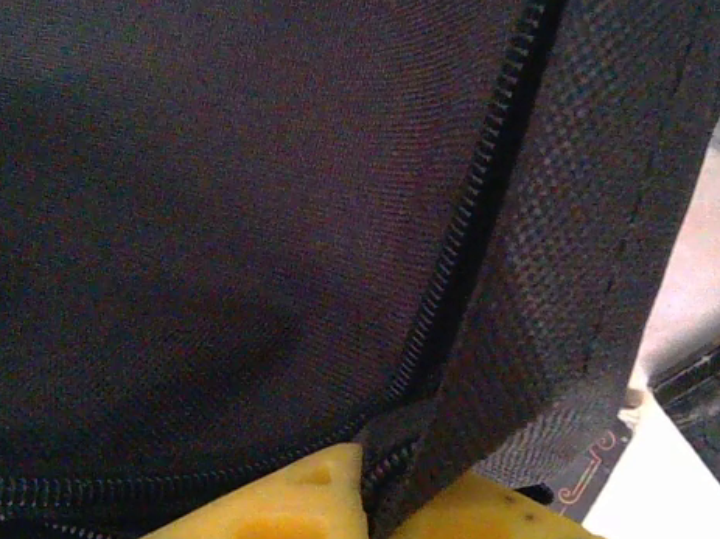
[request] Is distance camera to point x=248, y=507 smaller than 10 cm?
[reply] Yes
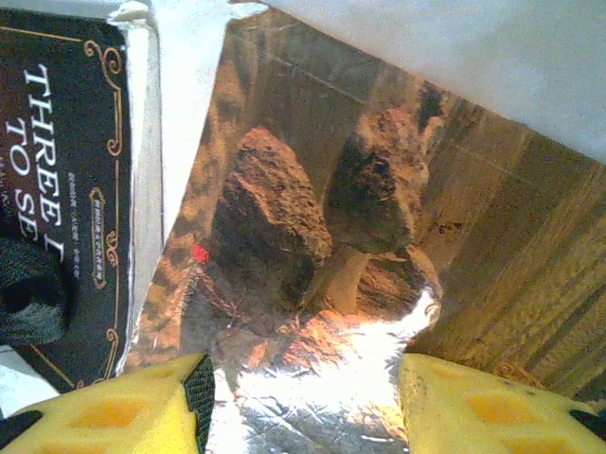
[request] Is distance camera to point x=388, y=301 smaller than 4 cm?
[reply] No
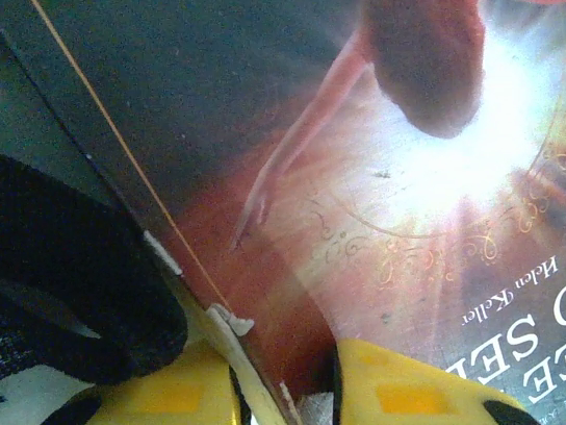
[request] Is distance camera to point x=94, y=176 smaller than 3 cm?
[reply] No
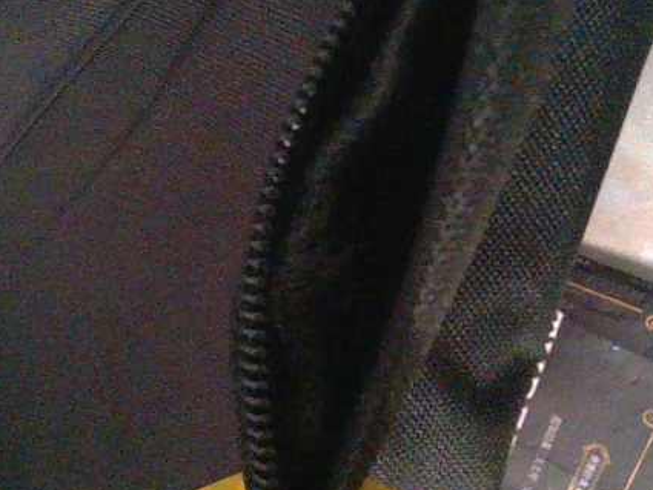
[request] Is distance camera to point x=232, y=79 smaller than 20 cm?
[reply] Yes
